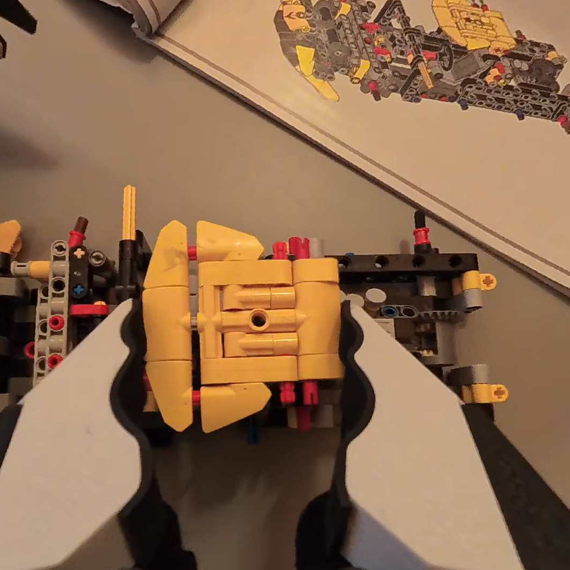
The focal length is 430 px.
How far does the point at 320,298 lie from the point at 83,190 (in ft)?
0.471

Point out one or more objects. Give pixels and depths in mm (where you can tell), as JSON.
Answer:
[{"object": "lego model", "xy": [86, 325]}, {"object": "open instruction booklet", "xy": [458, 106], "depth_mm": 252}, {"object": "yellow block", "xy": [246, 325], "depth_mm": 136}]

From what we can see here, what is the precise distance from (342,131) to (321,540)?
0.654ft

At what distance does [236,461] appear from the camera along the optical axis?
183 millimetres

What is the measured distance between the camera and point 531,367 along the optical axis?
0.696ft

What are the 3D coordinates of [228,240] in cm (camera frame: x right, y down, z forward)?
(-1.9, -1.3, 14.4)

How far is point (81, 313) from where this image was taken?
0.161m

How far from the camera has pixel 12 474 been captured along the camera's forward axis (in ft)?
0.220

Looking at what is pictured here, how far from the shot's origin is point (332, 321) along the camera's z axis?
0.142m

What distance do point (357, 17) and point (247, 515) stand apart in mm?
262

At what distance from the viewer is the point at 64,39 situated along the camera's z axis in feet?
0.794

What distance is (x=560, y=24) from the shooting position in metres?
0.274

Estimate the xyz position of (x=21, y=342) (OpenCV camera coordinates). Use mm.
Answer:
(-114, 26, 174)

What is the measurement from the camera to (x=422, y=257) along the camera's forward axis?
0.631 ft
